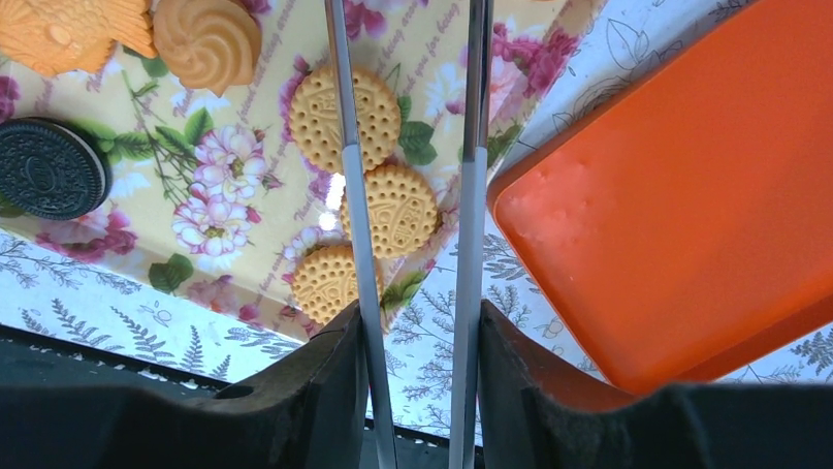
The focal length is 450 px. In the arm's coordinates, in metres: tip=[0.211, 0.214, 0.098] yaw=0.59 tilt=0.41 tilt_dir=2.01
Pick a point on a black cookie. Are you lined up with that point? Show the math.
Black cookie: pixel (49, 173)
Where the gripper would land: (413, 215)
Gap right in the image ≈ -0.161 m
Gap up in the image ≈ 0.028 m
Image right, in the arm's axes = (cos(yaw), sin(yaw)) = (cos(0.59), sin(0.59)) = (0.831, 0.556)
Image up, in the arm's axes = (-sin(yaw), cos(yaw)) = (-0.556, 0.831)
Move = gap right × image right + gap up × image up = -0.161 × (0.831, 0.556) + 0.028 × (-0.556, 0.831) = (-0.149, -0.066) m
New position = tip + move = (0.211, 0.214) + (-0.149, -0.066) = (0.062, 0.148) m
Distance to move = √((-0.149)² + (-0.066)²) = 0.163 m
Lined up (within 0.02 m)? 0.163 ≥ 0.02, so no
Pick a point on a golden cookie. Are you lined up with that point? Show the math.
Golden cookie: pixel (401, 198)
Where the gripper would land: (413, 215)
Gap right in the image ≈ -0.005 m
Gap up in the image ≈ 0.008 m
Image right, in the arm's axes = (cos(yaw), sin(yaw)) = (cos(0.59), sin(0.59)) = (0.831, 0.556)
Image up, in the arm's axes = (-sin(yaw), cos(yaw)) = (-0.556, 0.831)
Move = gap right × image right + gap up × image up = -0.005 × (0.831, 0.556) + 0.008 × (-0.556, 0.831) = (-0.009, 0.004) m
New position = tip + move = (0.211, 0.214) + (-0.009, 0.004) = (0.202, 0.218) m
Distance to move = √((-0.009)² + 0.004²) = 0.010 m
Lined up (within 0.02 m)? 0.010 < 0.02, so yes
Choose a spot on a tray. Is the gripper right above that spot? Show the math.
Tray: pixel (677, 214)
Where the gripper would land: (413, 215)
Gap right in the image ≈ 0.148 m
Gap up in the image ≈ -0.010 m
Image right, in the arm's axes = (cos(yaw), sin(yaw)) = (cos(0.59), sin(0.59)) = (0.831, 0.556)
Image up, in the arm's axes = (-sin(yaw), cos(yaw)) = (-0.556, 0.831)
Move = gap right × image right + gap up × image up = 0.148 × (0.831, 0.556) + (-0.010) × (-0.556, 0.831) = (0.129, 0.074) m
New position = tip + move = (0.211, 0.214) + (0.129, 0.074) = (0.340, 0.288) m
Distance to move = √(0.129² + 0.074²) = 0.149 m
Lined up (within 0.02 m)? 0.149 ≥ 0.02, so no
